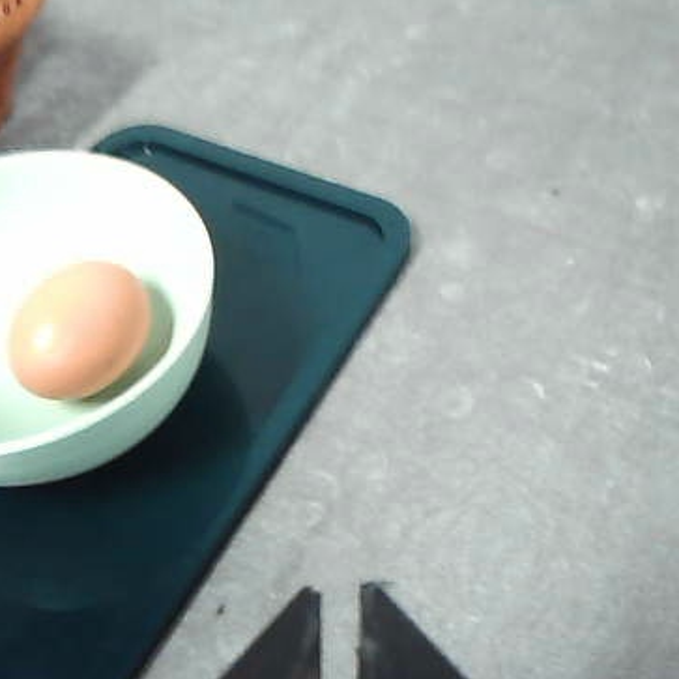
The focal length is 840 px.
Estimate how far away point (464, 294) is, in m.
0.35
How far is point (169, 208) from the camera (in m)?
0.30
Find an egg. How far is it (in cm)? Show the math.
Pixel: (83, 324)
Opposite edges: (23, 386), (133, 276)
Size in pixels = √((133 - 23)² + (386 - 276)²) = 156 px
True size ≈ 5.2 cm
Distance from the camera = focal length × true size / size in pixels = 840 × 5.2 / 156 = 28.0 cm
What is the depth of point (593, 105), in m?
0.42
